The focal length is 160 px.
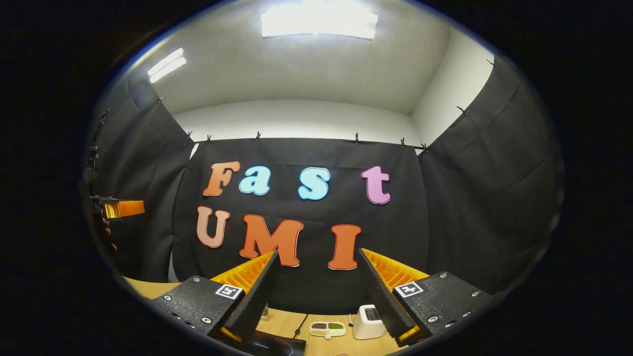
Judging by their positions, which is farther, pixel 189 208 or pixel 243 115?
pixel 243 115

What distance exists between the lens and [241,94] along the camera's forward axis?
1773 mm

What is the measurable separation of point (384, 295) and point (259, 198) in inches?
32.63

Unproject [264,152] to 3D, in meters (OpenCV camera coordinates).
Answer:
(-0.303, -0.284, 0.935)

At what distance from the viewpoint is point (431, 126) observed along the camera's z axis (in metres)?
1.499

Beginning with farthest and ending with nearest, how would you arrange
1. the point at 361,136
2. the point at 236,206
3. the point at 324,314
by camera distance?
the point at 361,136 > the point at 236,206 > the point at 324,314

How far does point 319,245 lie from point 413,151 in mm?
865

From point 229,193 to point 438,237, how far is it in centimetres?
120.6

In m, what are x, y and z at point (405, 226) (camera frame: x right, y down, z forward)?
(0.470, 0.194, 0.731)

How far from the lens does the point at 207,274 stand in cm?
69.6

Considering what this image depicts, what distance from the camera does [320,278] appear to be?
66.6 cm

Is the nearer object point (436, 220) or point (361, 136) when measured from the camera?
point (436, 220)

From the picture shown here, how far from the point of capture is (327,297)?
2.060ft

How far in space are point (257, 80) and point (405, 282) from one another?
244.0 centimetres

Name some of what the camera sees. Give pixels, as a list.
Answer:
- wooden desk (148, 288)
- induction cooktop (269, 347)

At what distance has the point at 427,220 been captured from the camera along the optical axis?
2.403 ft

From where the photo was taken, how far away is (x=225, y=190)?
860 mm

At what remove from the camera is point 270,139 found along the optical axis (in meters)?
0.971
